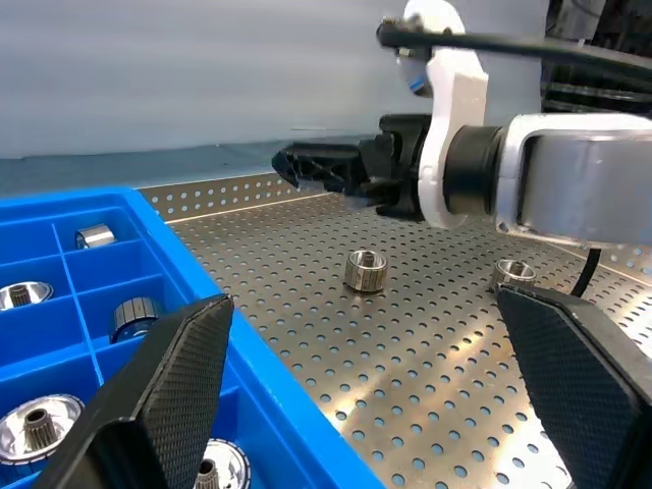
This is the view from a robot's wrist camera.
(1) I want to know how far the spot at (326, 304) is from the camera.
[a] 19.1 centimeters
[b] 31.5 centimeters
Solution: b
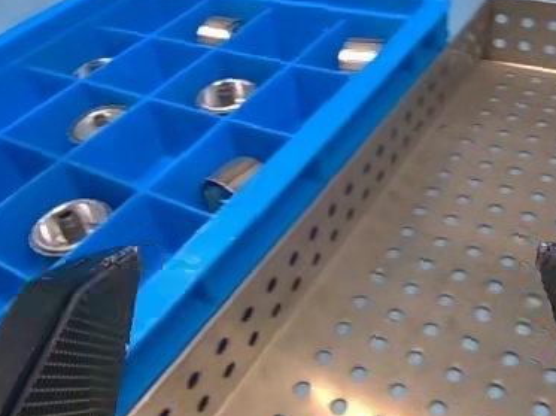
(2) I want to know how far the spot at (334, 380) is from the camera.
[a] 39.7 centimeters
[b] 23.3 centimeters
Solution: b
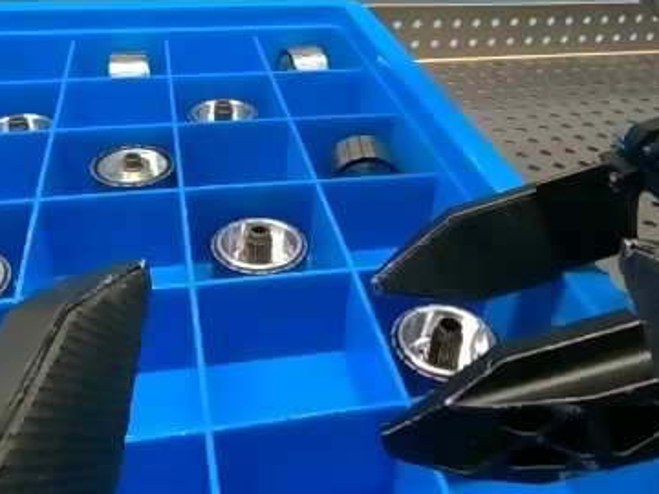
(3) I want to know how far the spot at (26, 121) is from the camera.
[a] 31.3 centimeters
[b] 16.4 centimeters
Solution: a
